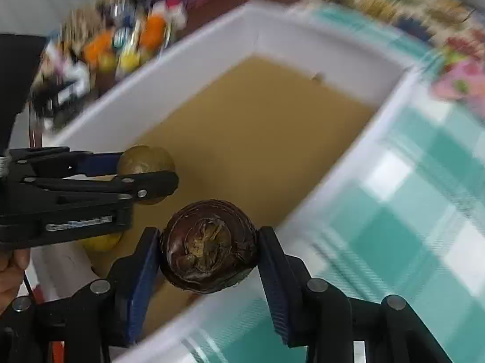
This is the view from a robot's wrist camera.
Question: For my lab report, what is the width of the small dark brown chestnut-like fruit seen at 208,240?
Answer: Best guess: 40 millimetres.

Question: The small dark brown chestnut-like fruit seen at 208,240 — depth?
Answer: Close to 106 millimetres.

